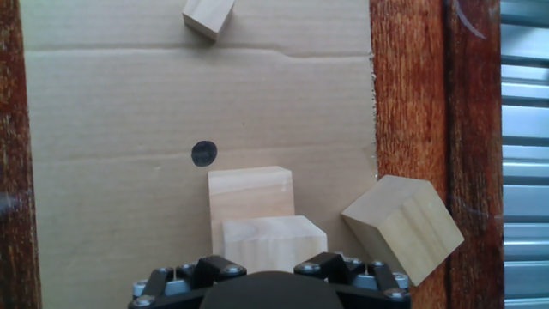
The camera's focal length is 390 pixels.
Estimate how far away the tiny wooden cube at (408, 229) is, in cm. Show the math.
Real size ≈ 8.1 cm
Edges: (373, 187), (438, 264)
Apparent size = √((438 - 373)² + (264 - 187)²) = 101 px
Depth = focal length × real size / apparent size = 390 × 8.1 / 101 = 31.3 cm
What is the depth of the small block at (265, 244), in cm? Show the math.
Real size ≈ 5.8 cm
Edges: (225, 247), (326, 242)
Apparent size = √((326 - 225)² + (247 - 242)²) = 101 px
Depth = focal length × real size / apparent size = 390 × 5.8 / 101 = 22.4 cm
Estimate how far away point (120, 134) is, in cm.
31.8
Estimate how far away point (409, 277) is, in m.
0.304
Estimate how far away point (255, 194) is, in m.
0.277
